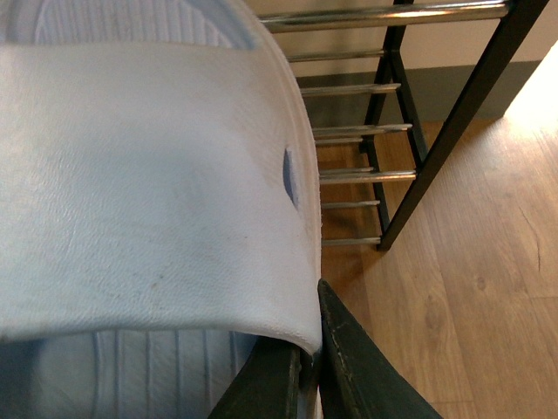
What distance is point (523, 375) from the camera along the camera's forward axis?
0.466m

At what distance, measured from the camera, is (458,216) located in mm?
569

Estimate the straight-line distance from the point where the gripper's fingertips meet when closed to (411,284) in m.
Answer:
0.475

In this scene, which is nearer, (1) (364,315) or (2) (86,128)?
(2) (86,128)

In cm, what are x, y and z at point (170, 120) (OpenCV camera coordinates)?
(-2.3, -2.0, 7.4)

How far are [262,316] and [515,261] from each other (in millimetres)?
596

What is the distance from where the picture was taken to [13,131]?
0.231ft

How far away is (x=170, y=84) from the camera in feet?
0.262

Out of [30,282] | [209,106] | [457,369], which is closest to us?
[30,282]

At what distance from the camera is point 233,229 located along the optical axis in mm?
67

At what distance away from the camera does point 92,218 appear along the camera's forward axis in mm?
63

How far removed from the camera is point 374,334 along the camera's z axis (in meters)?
0.499

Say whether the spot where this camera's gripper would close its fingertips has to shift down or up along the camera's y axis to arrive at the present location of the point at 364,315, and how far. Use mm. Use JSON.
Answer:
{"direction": "down", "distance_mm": 128}

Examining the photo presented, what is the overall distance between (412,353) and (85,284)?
514 millimetres

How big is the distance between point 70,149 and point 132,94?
0.060 ft

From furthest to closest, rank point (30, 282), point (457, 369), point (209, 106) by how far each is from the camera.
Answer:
point (457, 369) → point (209, 106) → point (30, 282)

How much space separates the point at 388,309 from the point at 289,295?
1.587 ft

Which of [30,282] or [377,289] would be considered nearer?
[30,282]

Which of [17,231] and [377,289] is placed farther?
[377,289]

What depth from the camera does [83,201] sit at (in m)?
0.064

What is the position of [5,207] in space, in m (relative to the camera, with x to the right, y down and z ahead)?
(-0.051, -0.001, 0.064)

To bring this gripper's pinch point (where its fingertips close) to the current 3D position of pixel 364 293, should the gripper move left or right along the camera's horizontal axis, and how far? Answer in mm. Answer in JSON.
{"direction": "right", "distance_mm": 120}

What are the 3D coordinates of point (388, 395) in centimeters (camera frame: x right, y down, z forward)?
(1.9, 3.2, 6.0)

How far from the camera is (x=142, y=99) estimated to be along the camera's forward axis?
7.6 cm

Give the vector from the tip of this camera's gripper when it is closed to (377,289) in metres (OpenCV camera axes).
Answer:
(0.142, 0.092, 0.426)

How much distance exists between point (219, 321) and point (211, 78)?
58mm
